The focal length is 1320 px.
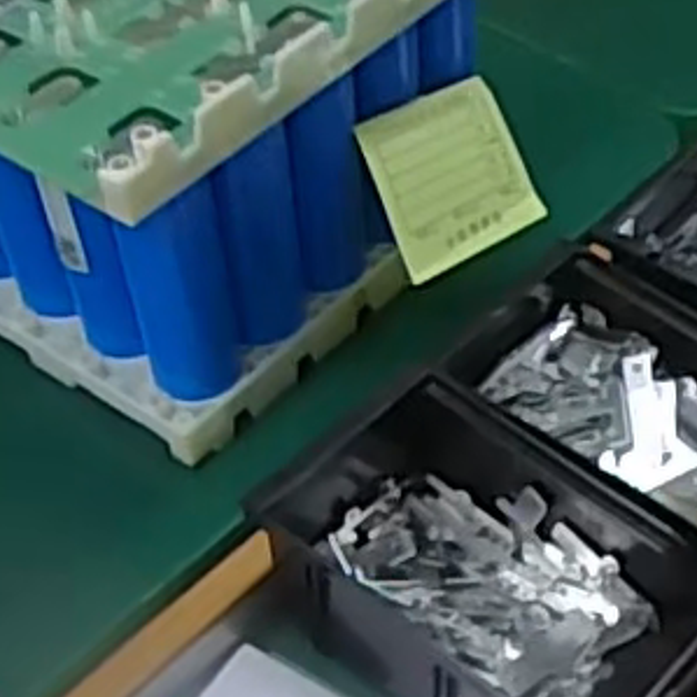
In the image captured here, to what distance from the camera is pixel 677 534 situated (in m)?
0.509

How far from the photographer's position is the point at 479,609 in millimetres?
543

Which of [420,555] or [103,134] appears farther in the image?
[420,555]

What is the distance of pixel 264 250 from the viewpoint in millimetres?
573

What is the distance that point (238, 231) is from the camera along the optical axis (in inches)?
21.87

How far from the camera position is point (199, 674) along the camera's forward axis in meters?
0.550

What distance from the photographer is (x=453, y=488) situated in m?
0.587

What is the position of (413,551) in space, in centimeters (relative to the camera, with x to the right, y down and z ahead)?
(2.8, 8.7, 56.0)

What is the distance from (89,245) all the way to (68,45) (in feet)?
0.249

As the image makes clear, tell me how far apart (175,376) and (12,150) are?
0.394 feet

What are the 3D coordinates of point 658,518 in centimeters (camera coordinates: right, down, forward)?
(12.3, 6.7, 51.3)

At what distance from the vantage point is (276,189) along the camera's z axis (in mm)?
561

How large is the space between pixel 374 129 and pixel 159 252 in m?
0.111

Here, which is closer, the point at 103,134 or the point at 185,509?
the point at 103,134

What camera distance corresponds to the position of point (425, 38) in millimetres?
596

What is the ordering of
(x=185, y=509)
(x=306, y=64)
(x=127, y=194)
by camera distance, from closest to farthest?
(x=127, y=194), (x=306, y=64), (x=185, y=509)

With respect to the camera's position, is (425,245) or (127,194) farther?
(425,245)

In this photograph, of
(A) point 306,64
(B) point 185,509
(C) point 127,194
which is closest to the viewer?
(C) point 127,194

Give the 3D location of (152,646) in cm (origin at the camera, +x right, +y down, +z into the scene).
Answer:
(-7.9, 12.0, 52.9)

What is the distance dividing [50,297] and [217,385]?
0.087 metres

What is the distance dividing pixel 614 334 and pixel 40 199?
25.6cm

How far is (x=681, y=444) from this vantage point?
0.572 metres

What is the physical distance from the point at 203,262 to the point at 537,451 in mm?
155
